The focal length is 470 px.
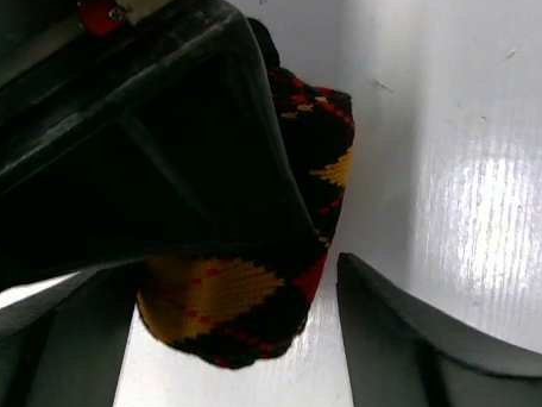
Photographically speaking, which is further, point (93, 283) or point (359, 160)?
point (359, 160)

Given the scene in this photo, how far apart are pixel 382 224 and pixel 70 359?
0.110 meters

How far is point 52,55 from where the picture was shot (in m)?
0.068

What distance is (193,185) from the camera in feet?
0.329

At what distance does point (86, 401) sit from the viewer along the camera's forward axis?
0.340ft

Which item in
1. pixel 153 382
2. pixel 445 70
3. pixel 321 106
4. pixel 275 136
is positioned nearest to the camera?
pixel 275 136

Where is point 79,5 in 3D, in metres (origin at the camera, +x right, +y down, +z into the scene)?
(-0.026, -0.026, 0.061)

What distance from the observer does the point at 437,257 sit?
0.533 feet

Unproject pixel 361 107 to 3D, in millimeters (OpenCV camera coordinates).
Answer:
(31, -32, 159)

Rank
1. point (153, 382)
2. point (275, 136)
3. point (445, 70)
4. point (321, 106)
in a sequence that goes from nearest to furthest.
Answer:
point (275, 136)
point (321, 106)
point (445, 70)
point (153, 382)

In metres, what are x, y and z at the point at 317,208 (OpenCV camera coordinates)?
(0.013, 0.002, 0.131)

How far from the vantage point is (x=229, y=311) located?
12.7cm

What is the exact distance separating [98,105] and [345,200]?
4.37 inches

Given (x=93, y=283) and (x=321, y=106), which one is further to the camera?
(x=321, y=106)

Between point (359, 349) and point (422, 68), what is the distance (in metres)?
0.092

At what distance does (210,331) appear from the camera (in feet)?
0.417

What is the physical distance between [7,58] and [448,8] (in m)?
0.132

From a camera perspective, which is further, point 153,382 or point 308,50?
point 153,382

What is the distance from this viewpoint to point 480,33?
14.7 cm

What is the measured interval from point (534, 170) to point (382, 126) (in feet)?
0.164

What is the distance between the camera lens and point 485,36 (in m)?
0.147

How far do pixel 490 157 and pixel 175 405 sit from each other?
159 millimetres

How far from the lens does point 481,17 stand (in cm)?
14.6
